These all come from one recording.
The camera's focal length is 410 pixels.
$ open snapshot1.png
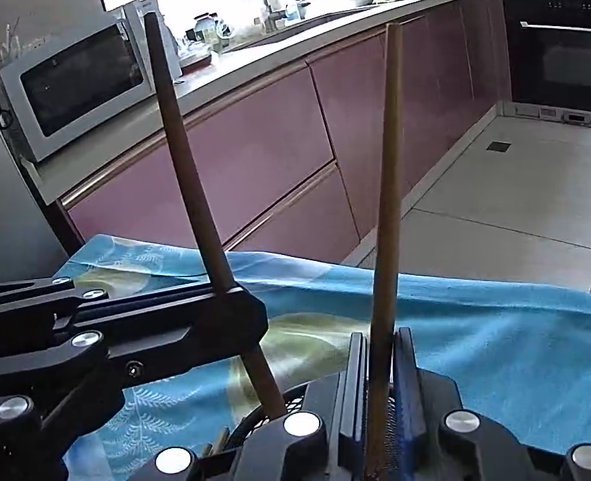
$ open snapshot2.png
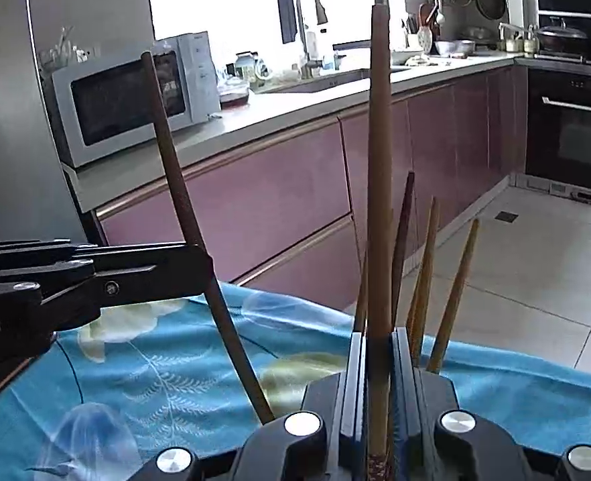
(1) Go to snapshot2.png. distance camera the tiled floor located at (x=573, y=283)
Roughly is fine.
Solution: about 1.36 meters
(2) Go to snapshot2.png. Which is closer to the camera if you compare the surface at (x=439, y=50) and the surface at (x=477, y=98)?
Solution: the surface at (x=477, y=98)
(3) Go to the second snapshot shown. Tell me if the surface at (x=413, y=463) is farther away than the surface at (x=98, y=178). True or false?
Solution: false
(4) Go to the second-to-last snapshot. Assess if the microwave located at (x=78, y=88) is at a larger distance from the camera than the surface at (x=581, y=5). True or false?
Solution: false
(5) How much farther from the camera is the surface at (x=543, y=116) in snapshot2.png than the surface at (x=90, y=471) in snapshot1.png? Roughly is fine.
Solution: 1.60 meters
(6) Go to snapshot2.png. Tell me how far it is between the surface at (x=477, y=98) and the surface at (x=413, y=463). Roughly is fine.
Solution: about 1.92 meters
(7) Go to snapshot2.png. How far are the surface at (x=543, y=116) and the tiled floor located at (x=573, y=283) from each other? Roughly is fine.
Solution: about 1.01 meters
